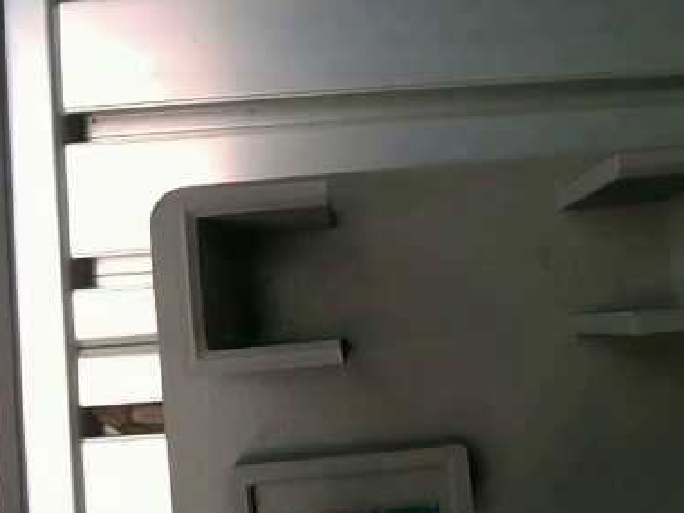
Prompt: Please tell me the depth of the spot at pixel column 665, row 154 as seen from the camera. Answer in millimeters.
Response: ~150 millimeters.

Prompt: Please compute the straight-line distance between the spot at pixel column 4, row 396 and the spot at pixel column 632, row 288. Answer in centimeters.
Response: ~17.0 centimeters.

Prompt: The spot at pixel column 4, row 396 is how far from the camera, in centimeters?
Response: ~19.2 centimeters.

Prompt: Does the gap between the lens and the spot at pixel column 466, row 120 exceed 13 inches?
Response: No.

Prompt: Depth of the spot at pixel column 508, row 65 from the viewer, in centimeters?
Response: ~19.8 centimeters.

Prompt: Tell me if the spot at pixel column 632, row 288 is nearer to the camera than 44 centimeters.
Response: Yes.

